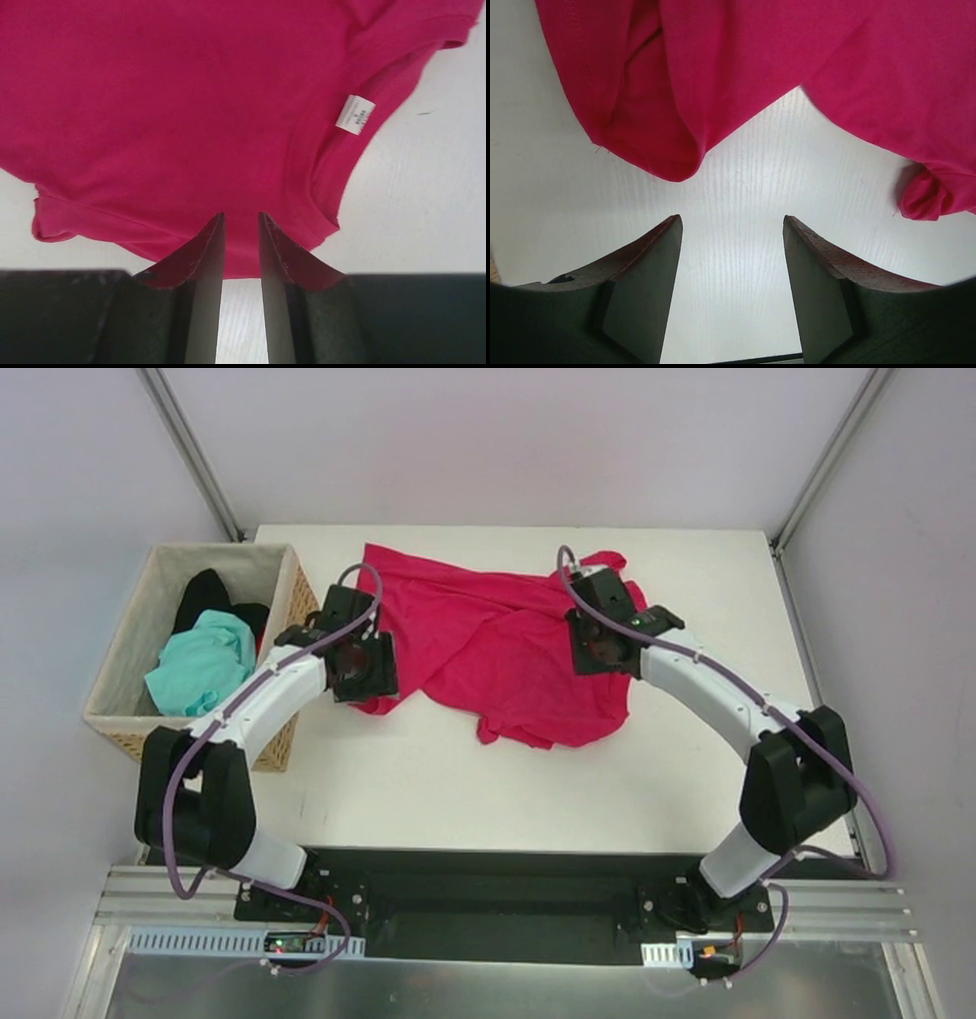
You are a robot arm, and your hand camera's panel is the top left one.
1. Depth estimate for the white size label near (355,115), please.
The camera is separated from the white size label near (355,115) by 21.2 cm.
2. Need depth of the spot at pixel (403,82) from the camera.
The spot at pixel (403,82) appears at a camera distance of 22.3 cm.
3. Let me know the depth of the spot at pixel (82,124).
The spot at pixel (82,124) sits 24.2 cm from the camera.
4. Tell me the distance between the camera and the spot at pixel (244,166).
The z-distance from the camera to the spot at pixel (244,166) is 25.2 cm.
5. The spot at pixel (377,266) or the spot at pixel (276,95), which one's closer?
Between the spot at pixel (276,95) and the spot at pixel (377,266), the lens is nearest to the spot at pixel (276,95).
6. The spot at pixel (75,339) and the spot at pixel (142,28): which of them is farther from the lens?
Comparing the spot at pixel (142,28) and the spot at pixel (75,339), the more distant object is the spot at pixel (142,28).
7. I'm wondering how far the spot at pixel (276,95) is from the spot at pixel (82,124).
The distance from the spot at pixel (82,124) to the spot at pixel (276,95) is 16.1 cm.
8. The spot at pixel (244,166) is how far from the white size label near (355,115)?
Measured in 3D, the distance from the white size label near (355,115) to the spot at pixel (244,166) is 9.6 cm.
